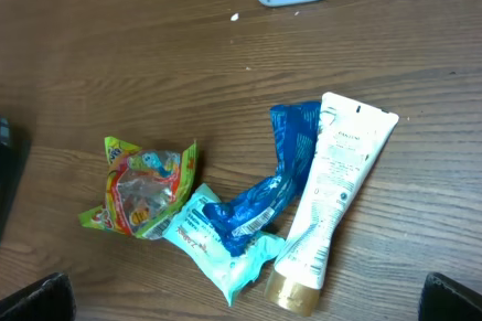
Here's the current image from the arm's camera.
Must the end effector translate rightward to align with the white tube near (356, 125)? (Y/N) Y.
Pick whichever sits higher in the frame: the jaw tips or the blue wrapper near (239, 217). The blue wrapper near (239, 217).
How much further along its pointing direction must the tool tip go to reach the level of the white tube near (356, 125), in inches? 10 inches.
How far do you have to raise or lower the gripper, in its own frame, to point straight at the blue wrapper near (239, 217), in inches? 5 inches down.
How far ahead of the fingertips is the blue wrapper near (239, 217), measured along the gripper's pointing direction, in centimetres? 23 centimetres.
